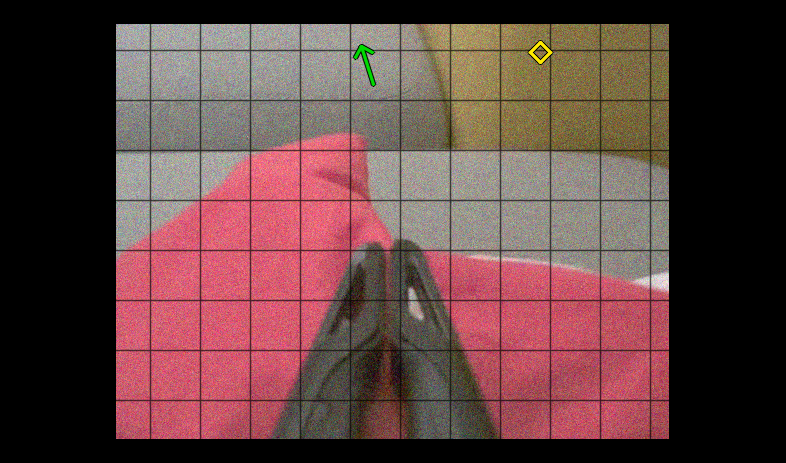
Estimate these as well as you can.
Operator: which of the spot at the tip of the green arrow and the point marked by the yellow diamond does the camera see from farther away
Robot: spot at the tip of the green arrow
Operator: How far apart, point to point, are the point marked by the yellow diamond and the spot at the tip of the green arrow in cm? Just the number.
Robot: 18.9
